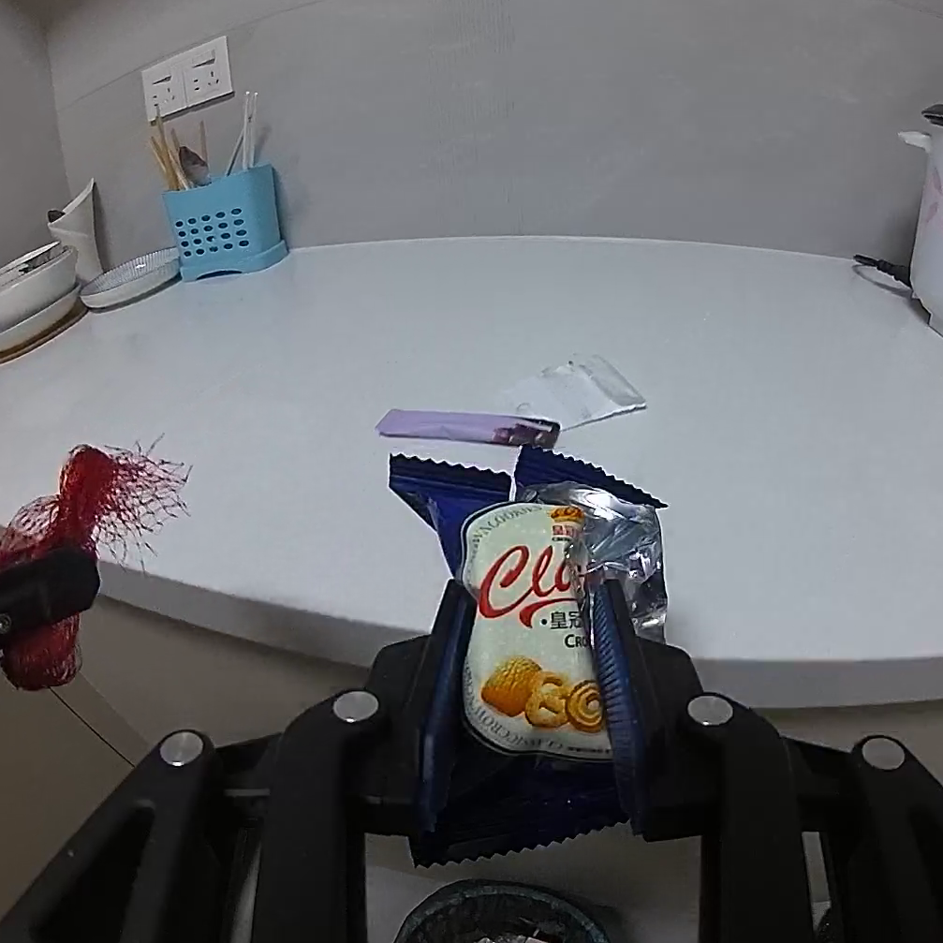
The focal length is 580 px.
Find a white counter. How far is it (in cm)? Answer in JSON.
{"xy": [806, 485], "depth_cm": 27.6}
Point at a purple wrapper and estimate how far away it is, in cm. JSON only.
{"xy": [464, 426], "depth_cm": 32.5}
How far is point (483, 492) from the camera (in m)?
0.12
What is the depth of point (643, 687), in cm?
8.3
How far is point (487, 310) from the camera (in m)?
0.47
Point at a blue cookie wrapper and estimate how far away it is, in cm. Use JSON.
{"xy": [525, 626], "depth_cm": 9.9}
